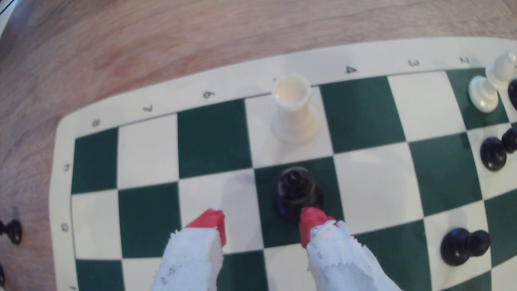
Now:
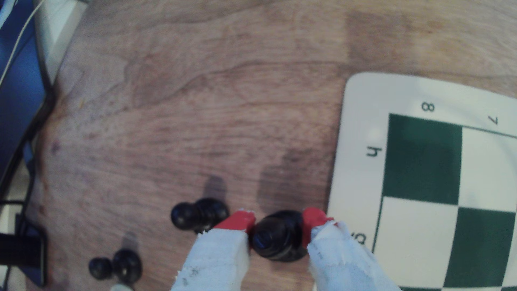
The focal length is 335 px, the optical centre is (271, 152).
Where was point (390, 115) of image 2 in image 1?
[75, 139]
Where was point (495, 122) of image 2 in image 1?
[149, 109]
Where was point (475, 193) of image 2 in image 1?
[132, 176]
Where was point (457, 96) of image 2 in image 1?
[118, 104]
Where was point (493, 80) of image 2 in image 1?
[156, 74]
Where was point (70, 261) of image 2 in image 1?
out of view
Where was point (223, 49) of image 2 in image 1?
[16, 129]
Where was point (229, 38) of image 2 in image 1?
[18, 120]
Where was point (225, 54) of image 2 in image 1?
[17, 131]
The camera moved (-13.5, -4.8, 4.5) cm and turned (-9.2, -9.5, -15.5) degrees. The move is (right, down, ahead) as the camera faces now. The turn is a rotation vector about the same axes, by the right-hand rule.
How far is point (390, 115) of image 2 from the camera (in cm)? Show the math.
Match in image 1: (75, 139)
Lens distortion: too large to triangulate
Estimated depth ≈ 13.9 cm
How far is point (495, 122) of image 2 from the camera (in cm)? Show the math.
Match in image 1: (149, 109)
Lens distortion: too large to triangulate
Estimated depth ≈ 12.6 cm
